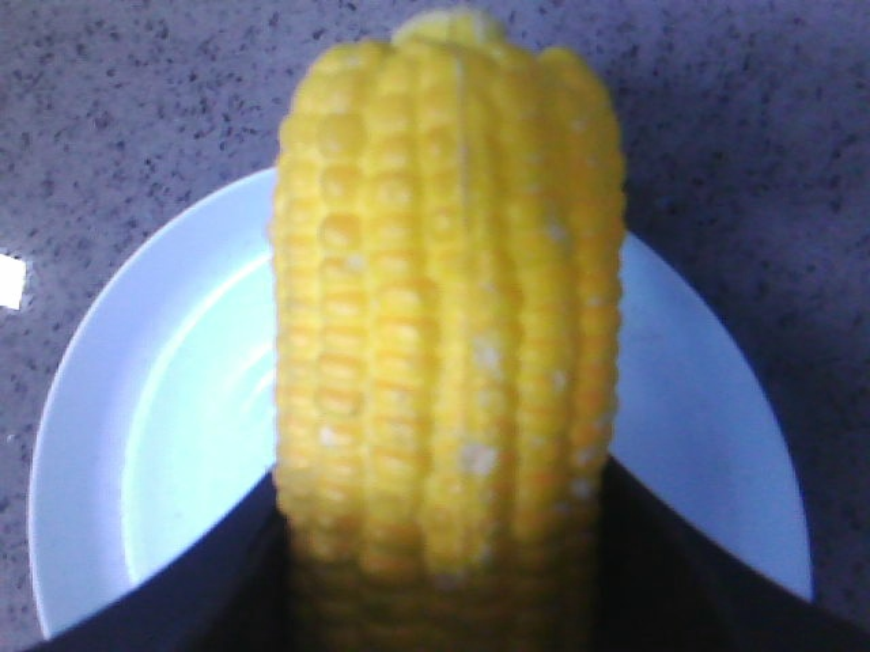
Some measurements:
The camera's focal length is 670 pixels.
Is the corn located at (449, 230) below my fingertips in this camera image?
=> no
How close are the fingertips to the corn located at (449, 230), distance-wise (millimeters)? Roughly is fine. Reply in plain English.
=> approx 57 millimeters
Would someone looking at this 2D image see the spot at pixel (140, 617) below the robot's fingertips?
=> yes
